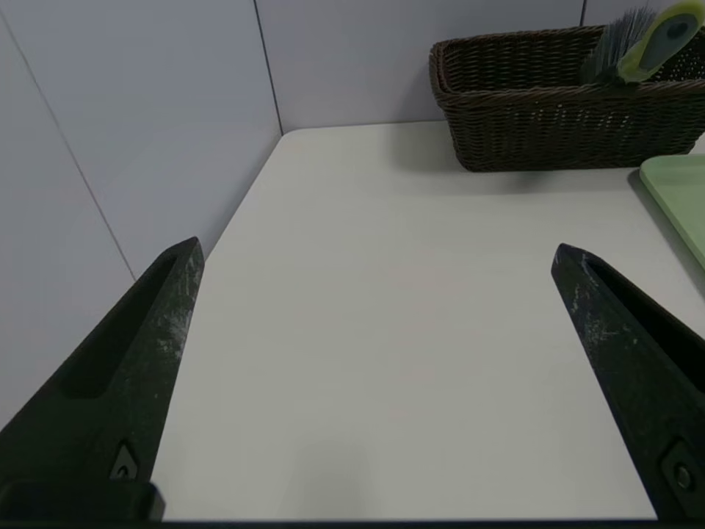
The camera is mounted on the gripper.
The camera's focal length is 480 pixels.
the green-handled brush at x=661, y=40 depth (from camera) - 381 mm
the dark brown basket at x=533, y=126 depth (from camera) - 478 mm
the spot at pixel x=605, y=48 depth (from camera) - 494 mm
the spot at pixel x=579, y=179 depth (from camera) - 501 mm
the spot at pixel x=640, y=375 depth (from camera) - 87 mm
